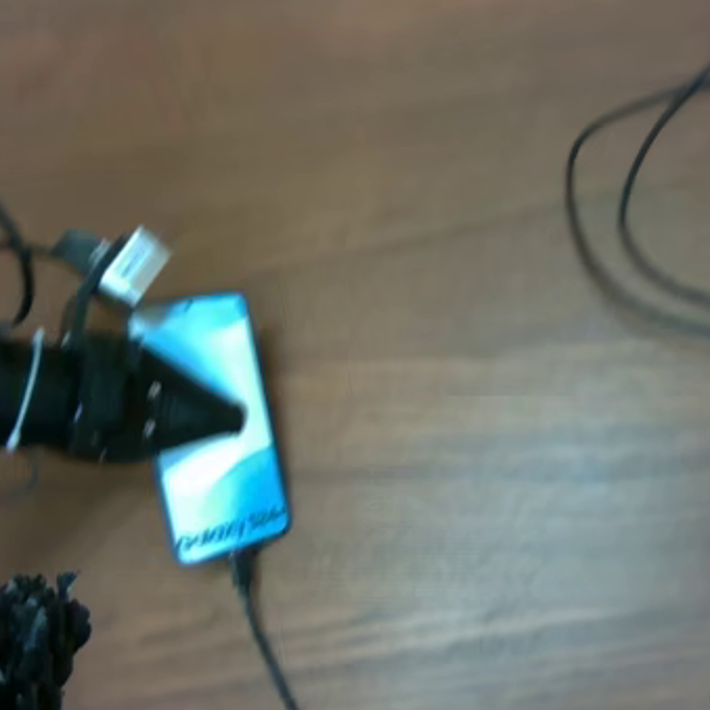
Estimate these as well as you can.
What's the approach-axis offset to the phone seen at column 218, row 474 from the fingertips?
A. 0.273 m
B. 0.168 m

A

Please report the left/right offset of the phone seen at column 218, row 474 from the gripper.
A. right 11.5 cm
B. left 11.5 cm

B

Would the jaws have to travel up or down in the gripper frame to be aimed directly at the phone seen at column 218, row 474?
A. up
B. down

B

